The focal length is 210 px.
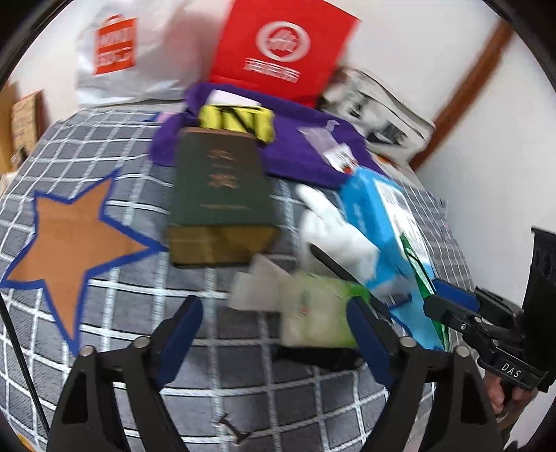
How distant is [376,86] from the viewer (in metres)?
0.341

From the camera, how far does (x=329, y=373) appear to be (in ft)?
0.527

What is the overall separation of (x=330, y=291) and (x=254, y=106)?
0.288 m

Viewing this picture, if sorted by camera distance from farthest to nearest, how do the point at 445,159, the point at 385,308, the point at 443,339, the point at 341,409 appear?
the point at 445,159 > the point at 385,308 > the point at 341,409 > the point at 443,339

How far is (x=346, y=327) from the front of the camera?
141 mm

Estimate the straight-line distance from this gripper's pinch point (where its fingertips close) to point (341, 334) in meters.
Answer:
0.058

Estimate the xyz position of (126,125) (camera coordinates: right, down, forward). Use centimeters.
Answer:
(-22.3, -17.5, 22.8)

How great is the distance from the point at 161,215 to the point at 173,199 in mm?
66

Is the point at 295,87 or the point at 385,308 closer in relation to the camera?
the point at 385,308

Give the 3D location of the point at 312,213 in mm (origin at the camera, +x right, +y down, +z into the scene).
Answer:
(41, -30, 224)

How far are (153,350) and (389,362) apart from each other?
90 mm

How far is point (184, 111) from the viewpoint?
23.4 centimetres

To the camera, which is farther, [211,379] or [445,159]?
[445,159]

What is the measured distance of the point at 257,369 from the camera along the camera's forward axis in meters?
0.145

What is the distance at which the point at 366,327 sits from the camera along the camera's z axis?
86 millimetres

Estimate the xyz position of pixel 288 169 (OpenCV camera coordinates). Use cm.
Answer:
(1.8, -8.9, 25.2)

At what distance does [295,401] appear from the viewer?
0.139m

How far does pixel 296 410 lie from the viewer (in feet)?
0.443

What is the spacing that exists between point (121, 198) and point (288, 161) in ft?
0.636

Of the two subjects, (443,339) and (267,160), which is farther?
(267,160)

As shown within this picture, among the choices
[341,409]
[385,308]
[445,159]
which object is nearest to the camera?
[341,409]

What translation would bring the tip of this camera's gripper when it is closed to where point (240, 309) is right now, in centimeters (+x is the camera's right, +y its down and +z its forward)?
(-2.7, 2.1, 3.7)

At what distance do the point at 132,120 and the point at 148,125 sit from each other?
3.6 centimetres

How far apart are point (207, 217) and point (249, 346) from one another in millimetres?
103

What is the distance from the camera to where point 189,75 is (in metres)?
0.278

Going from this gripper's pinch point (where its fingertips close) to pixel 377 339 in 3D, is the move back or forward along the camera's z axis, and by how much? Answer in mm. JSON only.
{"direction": "back", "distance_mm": 56}

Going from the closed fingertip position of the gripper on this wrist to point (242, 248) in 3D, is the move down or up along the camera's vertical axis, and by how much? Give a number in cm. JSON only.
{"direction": "up", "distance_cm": 3.0}
